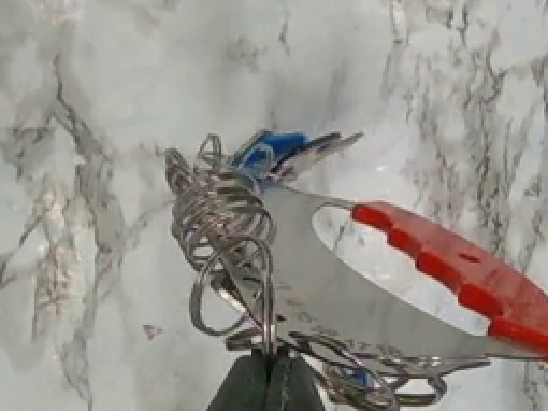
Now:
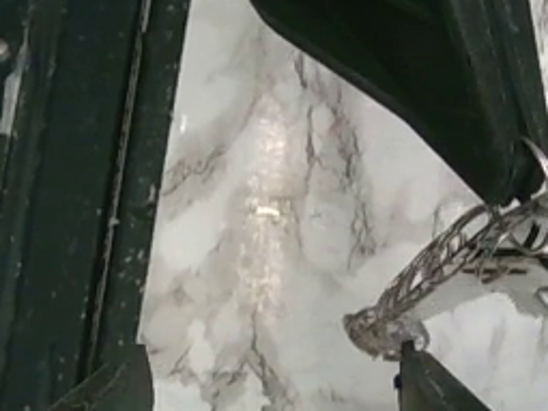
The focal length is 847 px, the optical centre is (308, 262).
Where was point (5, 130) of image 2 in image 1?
out of view
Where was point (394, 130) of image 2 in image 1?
out of view
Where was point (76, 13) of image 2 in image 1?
out of view
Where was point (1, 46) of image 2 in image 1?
out of view
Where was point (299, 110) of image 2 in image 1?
out of view
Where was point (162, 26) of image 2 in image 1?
out of view
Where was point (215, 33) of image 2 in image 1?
out of view
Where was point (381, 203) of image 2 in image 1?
out of view
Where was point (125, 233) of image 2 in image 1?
out of view
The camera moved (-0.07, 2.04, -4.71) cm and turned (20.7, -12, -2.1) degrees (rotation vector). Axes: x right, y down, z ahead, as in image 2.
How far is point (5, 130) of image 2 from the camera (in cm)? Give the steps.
Match in image 1: out of view, so can't triangulate
Depth by eye ≈ 47.1 cm
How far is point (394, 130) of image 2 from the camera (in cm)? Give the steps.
Match in image 1: out of view, so can't triangulate
Depth by eye ≈ 43.4 cm
